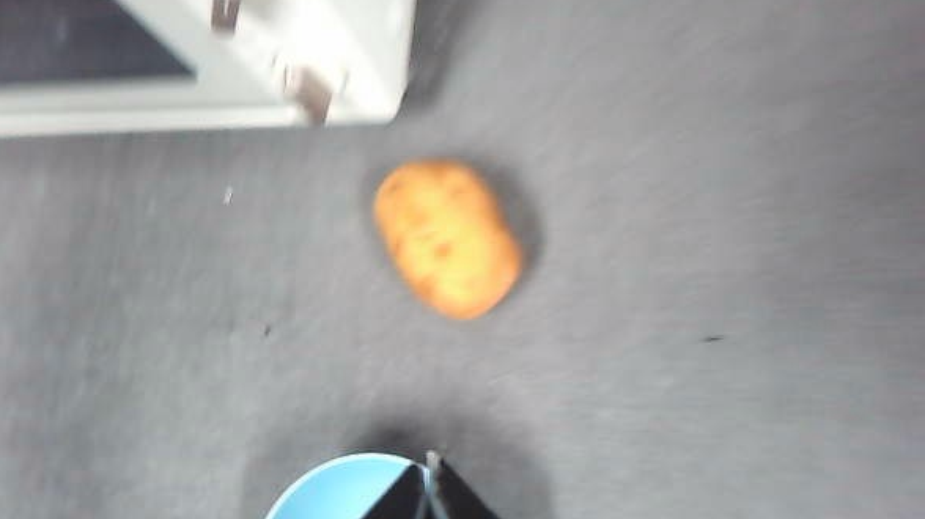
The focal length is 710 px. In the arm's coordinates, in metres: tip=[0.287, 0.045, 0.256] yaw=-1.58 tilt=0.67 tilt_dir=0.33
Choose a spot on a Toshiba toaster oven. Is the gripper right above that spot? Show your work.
Toshiba toaster oven: at (232, 63)
Spot straight below the gripper: (550, 511)
Offset right in the picture ≈ -0.146 m
Offset up in the picture ≈ 0.219 m
Picture right, in the arm's axes = (cos(yaw), sin(yaw)) = (cos(-1.58), sin(-1.58)) = (-0.009, -1.000)
Picture up, in the arm's axes = (-sin(yaw), cos(yaw)) = (1.000, -0.009)
Move = offset right × picture right + offset up × picture up = -0.146 × (-0.009, -1.000) + 0.219 × (1.000, -0.009) = (0.220, 0.144) m
Goal = tip + move = (0.287, 0.045) + (0.220, 0.144) = (0.507, 0.189) m
Distance to move = √(0.220² + 0.144²) = 0.263 m
Lined up (within 0.02 m)? 0.263 ≥ 0.02, so no
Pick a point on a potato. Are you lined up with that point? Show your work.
Potato: at (450, 236)
Spot straight below the gripper: (550, 511)
Offset right in the picture ≈ -0.039 m
Offset up in the picture ≈ 0.129 m
Picture right, in the arm's axes = (cos(yaw), sin(yaw)) = (cos(-1.58), sin(-1.58)) = (-0.009, -1.000)
Picture up, in the arm's axes = (-sin(yaw), cos(yaw)) = (1.000, -0.009)
Move = offset right × picture right + offset up × picture up = -0.039 × (-0.009, -1.000) + 0.129 × (1.000, -0.009) = (0.129, 0.038) m
Goal = tip + move = (0.287, 0.045) + (0.129, 0.038) = (0.416, 0.083) m
Distance to move = √(0.129² + 0.038²) = 0.134 m
Lined up (within 0.02 m)? 0.134 ≥ 0.02, so no
